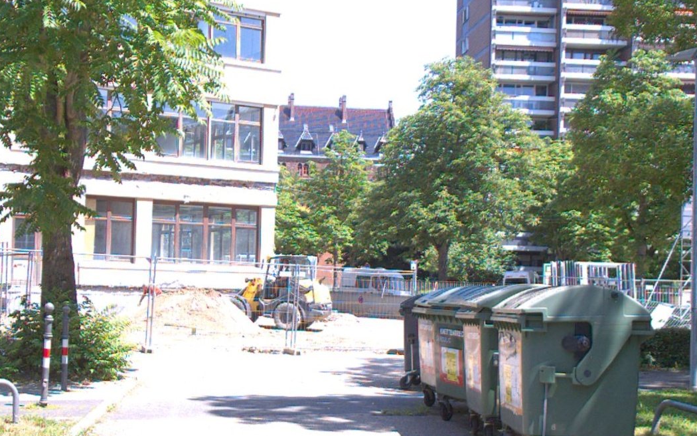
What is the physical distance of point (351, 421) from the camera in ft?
38.2

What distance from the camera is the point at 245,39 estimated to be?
1944 inches

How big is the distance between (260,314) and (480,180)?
23692 mm

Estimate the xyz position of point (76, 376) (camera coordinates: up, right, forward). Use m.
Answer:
(-2.06, -3.73, 14.35)

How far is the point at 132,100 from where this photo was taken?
12.4 m

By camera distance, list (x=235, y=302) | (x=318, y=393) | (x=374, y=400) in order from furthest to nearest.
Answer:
1. (x=235, y=302)
2. (x=318, y=393)
3. (x=374, y=400)

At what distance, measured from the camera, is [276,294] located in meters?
37.3

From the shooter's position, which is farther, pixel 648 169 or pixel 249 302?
pixel 249 302

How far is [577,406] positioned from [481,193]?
1836 inches

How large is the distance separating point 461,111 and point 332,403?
43085 millimetres

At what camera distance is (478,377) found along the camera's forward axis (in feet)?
34.2

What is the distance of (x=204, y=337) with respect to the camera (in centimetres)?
2887

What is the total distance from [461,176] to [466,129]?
2.31 metres

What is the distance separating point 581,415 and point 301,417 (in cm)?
402

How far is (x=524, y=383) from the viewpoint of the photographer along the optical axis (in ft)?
29.0

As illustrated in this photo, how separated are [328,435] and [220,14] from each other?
627 cm

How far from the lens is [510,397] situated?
30.8 feet

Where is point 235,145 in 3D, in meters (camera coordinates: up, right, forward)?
(2.95, -4.87, 46.09)

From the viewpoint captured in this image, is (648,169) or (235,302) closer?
(648,169)

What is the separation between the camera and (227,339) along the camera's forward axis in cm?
2852

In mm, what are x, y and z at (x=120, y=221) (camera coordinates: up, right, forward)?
(-122, -9298, 43128)

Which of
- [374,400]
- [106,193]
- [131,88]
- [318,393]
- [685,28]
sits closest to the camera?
[131,88]
